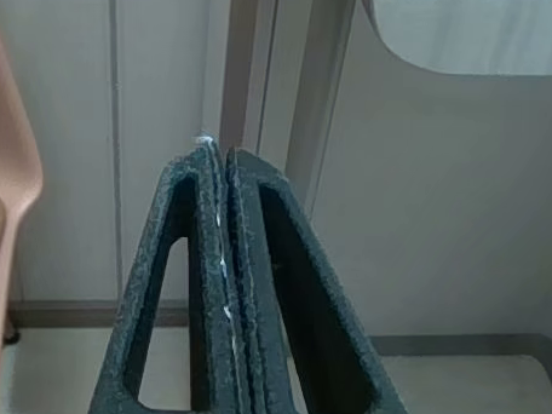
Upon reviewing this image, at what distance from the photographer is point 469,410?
1192 mm

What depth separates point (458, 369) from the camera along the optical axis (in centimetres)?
123.5

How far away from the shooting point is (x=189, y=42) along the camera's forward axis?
0.926 meters

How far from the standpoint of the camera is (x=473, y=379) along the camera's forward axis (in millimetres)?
1235

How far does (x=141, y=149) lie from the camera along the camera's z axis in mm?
1023

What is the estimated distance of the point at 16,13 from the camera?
2.738 ft
